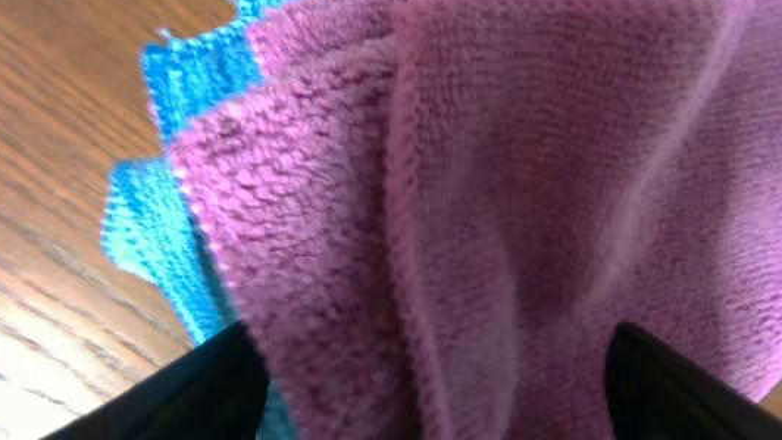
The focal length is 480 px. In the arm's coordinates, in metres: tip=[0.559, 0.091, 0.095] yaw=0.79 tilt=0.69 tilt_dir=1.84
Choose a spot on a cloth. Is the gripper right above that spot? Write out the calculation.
Cloth: at (532, 161)
Spot straight below the gripper: (427, 345)
Gap right in the picture ≈ 0.011 m
Gap up in the picture ≈ 0.035 m
Picture right, in the arm's axes = (cos(yaw), sin(yaw)) = (cos(0.79), sin(0.79)) = (0.704, 0.710)
Picture up, in the arm's axes = (-sin(yaw), cos(yaw)) = (-0.710, 0.704)
Move = gap right · picture right + gap up · picture up = 0.011 · (0.704, 0.710) + 0.035 · (-0.710, 0.704) = (-0.017, 0.032) m
New position = tip + move = (0.559, 0.091) + (-0.017, 0.032) = (0.542, 0.123) m
Length of the move = √((-0.017)² + 0.032²) = 0.036 m
Lined up (within 0.02 m)? 0.036 ≥ 0.02, so no
